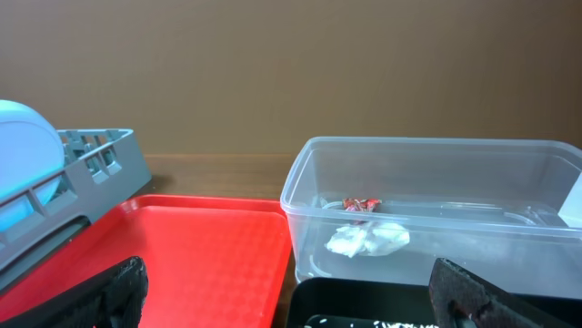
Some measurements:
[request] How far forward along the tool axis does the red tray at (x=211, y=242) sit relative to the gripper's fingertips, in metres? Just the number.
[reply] 0.237
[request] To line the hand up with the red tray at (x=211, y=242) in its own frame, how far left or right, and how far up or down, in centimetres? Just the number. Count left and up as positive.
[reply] (+10.3, -18.5)
